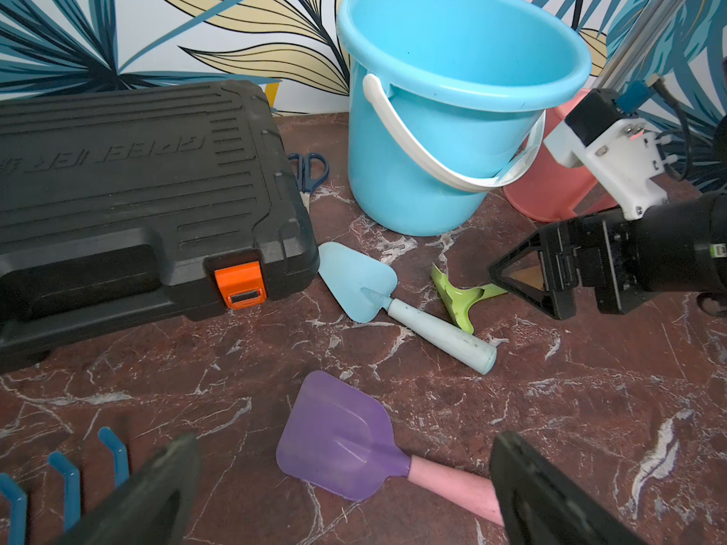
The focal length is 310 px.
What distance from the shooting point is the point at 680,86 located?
57.2 centimetres

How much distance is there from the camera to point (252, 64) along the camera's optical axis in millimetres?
442

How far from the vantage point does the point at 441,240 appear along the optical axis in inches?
15.14

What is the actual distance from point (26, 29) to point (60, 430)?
43.4 cm

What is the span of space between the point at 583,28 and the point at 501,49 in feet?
1.257

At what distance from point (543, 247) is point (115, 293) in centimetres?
35.6

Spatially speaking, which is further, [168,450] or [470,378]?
[470,378]

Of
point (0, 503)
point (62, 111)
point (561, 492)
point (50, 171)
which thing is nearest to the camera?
point (561, 492)

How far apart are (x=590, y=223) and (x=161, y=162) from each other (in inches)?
14.29

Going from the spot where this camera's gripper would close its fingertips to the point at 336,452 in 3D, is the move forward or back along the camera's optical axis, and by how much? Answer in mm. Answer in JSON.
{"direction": "forward", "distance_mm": 146}

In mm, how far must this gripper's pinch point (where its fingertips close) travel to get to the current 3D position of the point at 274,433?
182

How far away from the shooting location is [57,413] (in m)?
0.229

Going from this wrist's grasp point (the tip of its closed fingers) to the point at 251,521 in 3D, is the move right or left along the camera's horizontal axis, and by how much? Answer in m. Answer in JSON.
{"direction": "left", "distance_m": 0.075}

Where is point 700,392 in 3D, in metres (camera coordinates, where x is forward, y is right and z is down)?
(0.326, 0.335, 0.112)

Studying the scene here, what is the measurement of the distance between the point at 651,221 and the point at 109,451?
0.421m

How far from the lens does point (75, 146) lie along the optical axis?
279 millimetres

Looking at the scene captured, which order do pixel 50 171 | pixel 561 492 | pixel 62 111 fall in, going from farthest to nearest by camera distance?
1. pixel 62 111
2. pixel 50 171
3. pixel 561 492

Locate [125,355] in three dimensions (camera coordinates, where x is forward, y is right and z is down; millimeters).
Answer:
(260, -213, 69)

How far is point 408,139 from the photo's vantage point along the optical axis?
236mm

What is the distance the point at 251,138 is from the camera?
1.040ft

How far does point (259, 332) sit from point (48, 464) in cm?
17.4

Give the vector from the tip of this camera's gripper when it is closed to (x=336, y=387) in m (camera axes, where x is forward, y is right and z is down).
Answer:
(0.160, -0.017, 0.040)

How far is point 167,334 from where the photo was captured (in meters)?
0.275

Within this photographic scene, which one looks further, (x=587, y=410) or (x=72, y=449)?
(x=587, y=410)

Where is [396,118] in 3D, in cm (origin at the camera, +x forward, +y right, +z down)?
(22.9, 2.4, -10.7)

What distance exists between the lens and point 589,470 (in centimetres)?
27.1

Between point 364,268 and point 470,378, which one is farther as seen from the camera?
point 364,268
